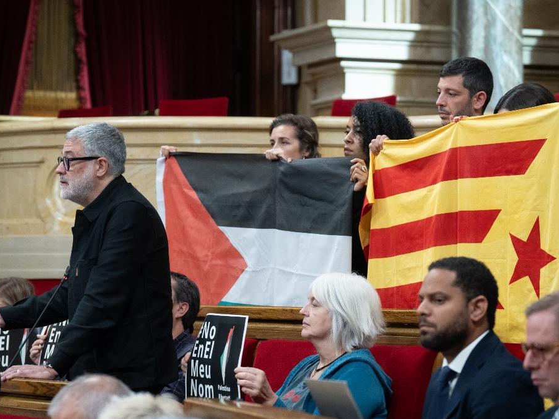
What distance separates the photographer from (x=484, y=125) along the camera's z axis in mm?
4329

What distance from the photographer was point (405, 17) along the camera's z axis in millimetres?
9537

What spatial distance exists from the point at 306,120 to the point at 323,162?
0.35m

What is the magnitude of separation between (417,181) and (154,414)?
2316 millimetres

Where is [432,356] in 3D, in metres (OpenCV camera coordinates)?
(0.46, 0.44, 3.68)

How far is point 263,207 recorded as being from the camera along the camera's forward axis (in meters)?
5.62

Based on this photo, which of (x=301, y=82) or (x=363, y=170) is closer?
(x=363, y=170)

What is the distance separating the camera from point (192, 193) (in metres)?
5.80

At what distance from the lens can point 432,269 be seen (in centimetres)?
331

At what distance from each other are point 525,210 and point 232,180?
191cm

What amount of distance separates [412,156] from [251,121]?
305cm

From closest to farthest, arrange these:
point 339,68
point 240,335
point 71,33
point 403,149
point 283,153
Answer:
1. point 240,335
2. point 403,149
3. point 283,153
4. point 339,68
5. point 71,33

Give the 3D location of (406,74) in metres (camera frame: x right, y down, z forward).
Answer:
(1.00, -1.06, 9.57)

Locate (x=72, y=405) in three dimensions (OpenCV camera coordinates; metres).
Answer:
(-0.49, 0.46, 2.86)

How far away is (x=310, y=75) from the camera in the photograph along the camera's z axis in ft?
33.1

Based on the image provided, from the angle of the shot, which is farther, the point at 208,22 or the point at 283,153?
the point at 208,22

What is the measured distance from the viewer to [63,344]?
3.67 metres

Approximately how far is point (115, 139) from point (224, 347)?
78 cm

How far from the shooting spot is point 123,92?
12111mm

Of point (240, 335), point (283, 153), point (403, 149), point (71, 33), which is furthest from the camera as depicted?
point (71, 33)

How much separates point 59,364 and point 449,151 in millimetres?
1658

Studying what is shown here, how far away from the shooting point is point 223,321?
159 inches
